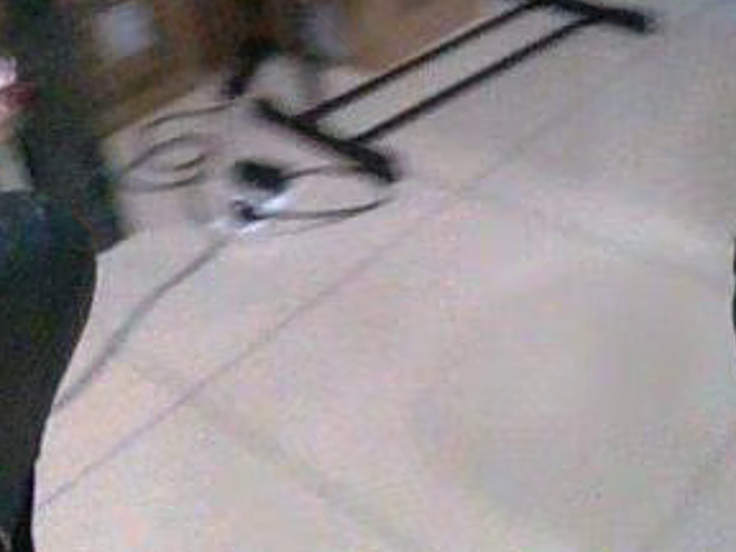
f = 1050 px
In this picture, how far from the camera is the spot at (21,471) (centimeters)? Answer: 8.3 cm.
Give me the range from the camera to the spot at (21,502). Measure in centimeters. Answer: 8.5 cm.
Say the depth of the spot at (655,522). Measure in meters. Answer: 1.085 m.
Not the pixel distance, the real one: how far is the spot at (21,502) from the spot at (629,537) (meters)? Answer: 1.061 m.
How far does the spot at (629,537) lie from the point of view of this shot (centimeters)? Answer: 107.7 cm.
